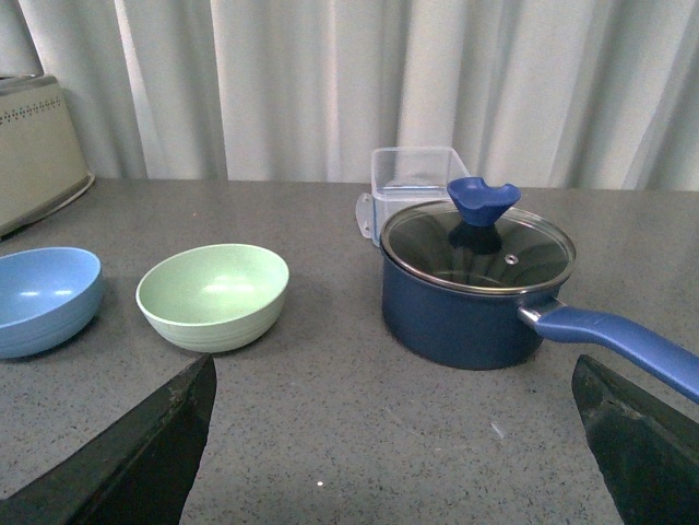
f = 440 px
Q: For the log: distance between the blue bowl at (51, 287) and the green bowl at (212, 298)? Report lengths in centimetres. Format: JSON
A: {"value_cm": 16.7}
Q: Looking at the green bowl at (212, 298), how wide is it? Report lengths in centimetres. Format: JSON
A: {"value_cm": 12.4}
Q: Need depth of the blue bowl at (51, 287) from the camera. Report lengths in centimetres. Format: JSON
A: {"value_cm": 44.6}
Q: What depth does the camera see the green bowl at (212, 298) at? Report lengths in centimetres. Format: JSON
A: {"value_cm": 45.0}
